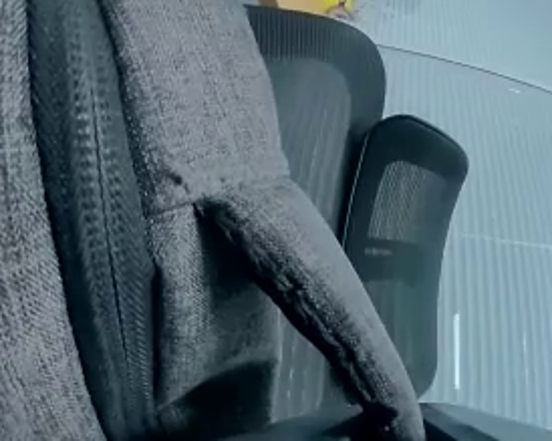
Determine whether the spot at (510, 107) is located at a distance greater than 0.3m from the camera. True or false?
true
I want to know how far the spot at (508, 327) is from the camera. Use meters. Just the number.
0.397
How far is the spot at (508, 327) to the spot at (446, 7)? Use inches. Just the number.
41.3
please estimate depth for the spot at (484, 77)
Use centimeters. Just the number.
65.7
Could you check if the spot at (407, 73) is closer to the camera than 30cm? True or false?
false
